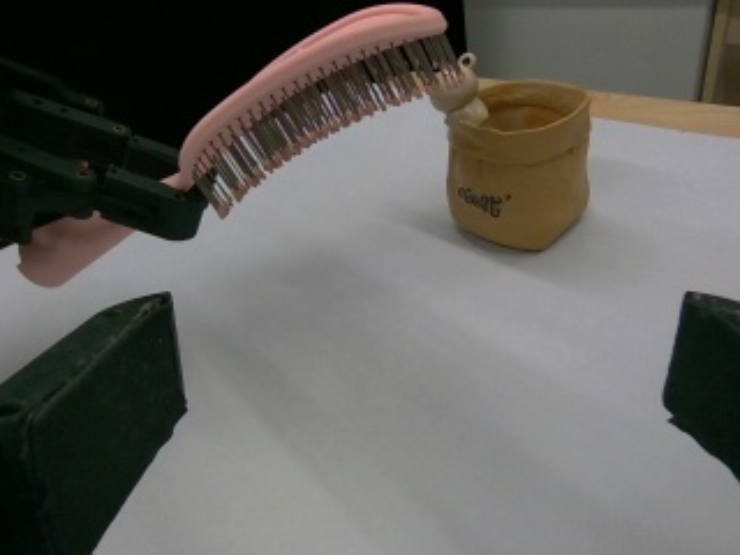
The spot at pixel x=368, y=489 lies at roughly 20 cm from the camera.
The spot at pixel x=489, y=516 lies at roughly 18 cm from the camera.
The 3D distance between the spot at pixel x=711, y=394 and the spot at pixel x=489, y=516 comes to 12 cm.
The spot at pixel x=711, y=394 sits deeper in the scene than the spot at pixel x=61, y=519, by 2 cm.
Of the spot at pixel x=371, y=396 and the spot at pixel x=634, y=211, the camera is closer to the spot at pixel x=371, y=396.
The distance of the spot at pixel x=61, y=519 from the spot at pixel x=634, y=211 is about 32 cm.
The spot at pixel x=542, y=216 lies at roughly 28 cm from the camera.
